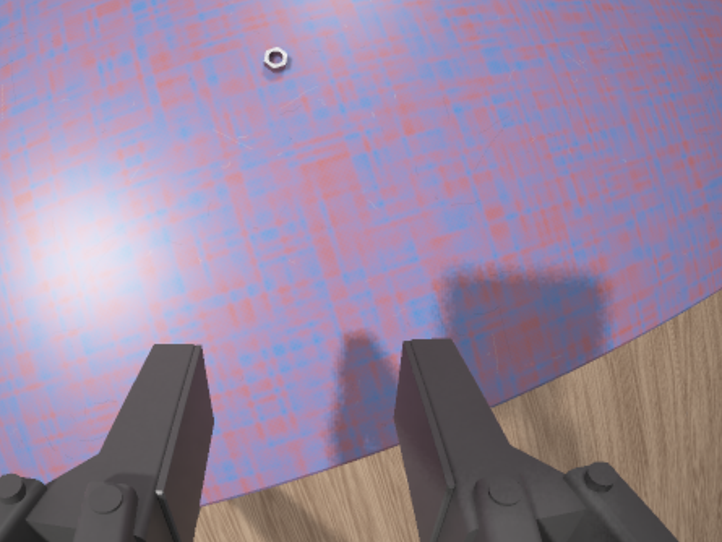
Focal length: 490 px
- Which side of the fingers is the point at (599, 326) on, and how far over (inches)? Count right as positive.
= 6.0
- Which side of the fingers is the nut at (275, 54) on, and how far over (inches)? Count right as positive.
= -0.4
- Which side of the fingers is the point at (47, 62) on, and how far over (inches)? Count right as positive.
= -4.8
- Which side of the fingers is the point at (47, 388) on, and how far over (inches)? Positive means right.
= -4.5
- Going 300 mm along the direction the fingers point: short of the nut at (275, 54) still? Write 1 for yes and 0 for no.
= 0
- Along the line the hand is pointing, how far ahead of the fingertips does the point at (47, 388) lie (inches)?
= 3.1
